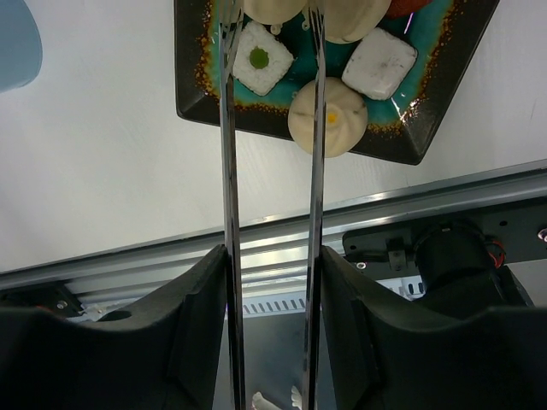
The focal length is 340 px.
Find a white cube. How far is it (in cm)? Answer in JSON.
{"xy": [382, 60], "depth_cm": 22.3}
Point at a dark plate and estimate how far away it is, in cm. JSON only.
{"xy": [445, 32], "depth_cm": 22.3}
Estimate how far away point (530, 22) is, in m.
0.227
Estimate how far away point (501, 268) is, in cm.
26.1
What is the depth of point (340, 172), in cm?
31.5
